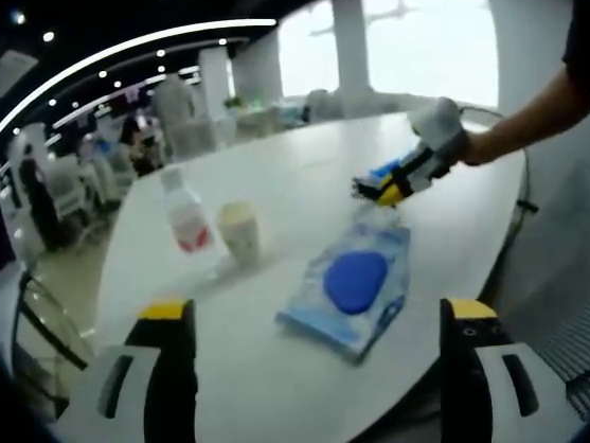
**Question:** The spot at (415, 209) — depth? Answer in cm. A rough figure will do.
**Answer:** ~41 centimetres

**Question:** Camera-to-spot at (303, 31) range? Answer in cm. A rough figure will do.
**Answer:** ~300 centimetres

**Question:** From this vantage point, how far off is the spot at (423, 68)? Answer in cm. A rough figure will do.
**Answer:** ~182 centimetres

